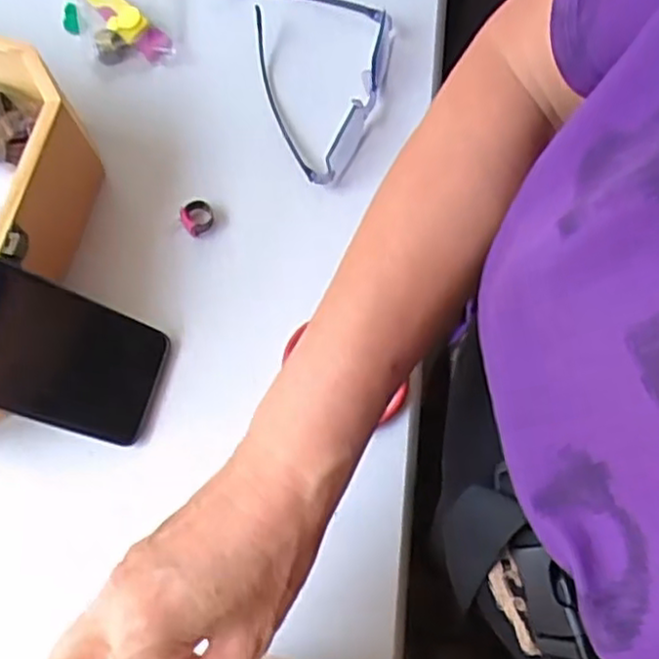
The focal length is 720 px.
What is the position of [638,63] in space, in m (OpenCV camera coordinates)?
(0.100, -0.086, 0.230)

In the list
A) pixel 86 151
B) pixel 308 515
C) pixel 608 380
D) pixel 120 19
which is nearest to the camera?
pixel 608 380

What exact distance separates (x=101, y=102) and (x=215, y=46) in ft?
0.30

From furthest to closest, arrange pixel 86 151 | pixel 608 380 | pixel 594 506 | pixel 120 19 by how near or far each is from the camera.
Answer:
pixel 120 19
pixel 86 151
pixel 594 506
pixel 608 380

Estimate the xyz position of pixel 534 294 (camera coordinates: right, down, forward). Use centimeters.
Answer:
(7.6, -1.3, 26.5)

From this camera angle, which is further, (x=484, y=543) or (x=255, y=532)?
(x=484, y=543)

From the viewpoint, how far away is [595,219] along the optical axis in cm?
22.8

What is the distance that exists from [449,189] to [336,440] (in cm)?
12.0

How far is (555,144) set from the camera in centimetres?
27.0

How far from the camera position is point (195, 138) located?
515 mm

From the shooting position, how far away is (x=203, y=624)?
0.28 meters

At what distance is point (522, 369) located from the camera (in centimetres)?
27.7

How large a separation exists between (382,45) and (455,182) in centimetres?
23.7

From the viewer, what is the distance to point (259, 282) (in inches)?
19.95

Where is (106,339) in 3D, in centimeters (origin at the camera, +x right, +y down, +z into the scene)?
(-13.6, 0.6, 44.9)

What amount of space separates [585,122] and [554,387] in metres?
0.10

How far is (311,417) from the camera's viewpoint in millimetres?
306

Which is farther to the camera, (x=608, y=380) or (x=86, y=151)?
(x=86, y=151)

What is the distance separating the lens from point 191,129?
1.695 ft

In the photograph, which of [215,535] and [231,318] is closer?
[215,535]

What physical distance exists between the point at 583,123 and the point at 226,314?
30.1 centimetres

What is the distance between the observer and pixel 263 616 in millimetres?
295
